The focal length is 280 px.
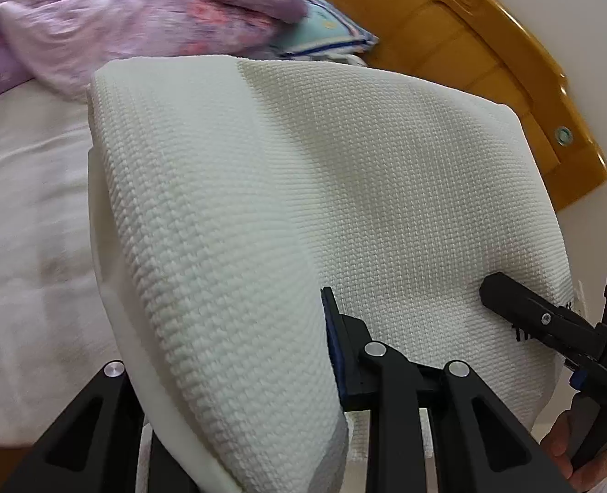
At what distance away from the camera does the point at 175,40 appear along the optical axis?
1.769 feet

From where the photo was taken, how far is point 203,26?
0.56 meters

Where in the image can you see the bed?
(1, 251)

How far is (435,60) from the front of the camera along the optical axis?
714 mm

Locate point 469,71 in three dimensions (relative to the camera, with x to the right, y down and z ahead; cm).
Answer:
(53.4, -52.8, 64.2)

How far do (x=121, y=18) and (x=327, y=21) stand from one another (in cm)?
75.9

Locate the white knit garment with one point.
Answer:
(309, 204)

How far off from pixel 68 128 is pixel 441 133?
29.45 inches

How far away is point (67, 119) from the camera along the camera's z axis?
46.0 centimetres

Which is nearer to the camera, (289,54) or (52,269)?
(52,269)

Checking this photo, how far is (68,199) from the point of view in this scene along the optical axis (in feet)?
1.37

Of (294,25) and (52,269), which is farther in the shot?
(294,25)

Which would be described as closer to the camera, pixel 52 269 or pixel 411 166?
pixel 411 166

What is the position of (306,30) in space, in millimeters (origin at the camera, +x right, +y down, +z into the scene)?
(22, -782, 809)

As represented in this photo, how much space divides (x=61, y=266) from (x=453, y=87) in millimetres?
1131

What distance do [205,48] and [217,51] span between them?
1.77 inches

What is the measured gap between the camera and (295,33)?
2.632 feet

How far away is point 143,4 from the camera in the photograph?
0.48 m

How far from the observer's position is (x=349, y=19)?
0.89m
